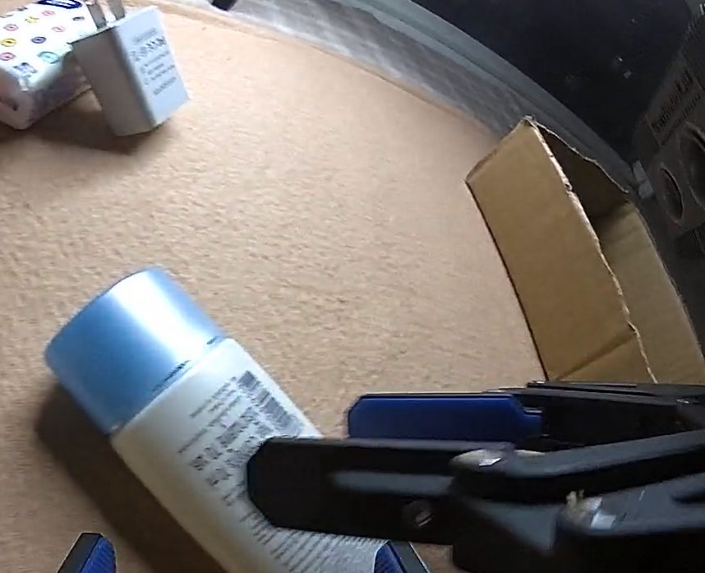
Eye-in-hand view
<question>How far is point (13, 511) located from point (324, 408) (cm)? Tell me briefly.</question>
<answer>10.9 centimetres</answer>
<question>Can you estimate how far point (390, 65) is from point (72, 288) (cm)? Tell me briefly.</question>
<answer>Roughly 35.9 centimetres.</answer>
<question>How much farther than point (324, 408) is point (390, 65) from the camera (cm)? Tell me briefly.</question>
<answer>Roughly 24.3 centimetres.</answer>
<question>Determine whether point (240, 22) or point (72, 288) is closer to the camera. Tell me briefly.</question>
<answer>The closer one is point (72, 288).</answer>
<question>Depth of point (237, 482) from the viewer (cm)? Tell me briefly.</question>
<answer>10.5 centimetres, roughly.</answer>
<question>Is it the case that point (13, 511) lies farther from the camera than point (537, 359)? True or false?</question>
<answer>False</answer>
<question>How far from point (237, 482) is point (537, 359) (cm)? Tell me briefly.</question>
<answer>~22.5 centimetres</answer>
